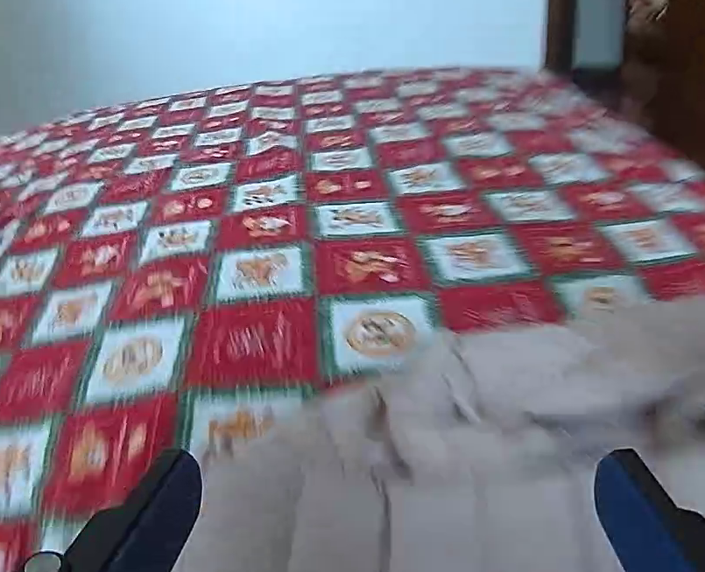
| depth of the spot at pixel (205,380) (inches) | 15.7 |
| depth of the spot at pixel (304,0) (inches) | 76.0 |
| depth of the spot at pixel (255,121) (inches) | 38.0 |
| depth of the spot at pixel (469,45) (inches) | 82.9 |
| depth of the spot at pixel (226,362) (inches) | 16.3 |
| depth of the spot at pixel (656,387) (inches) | 11.8 |
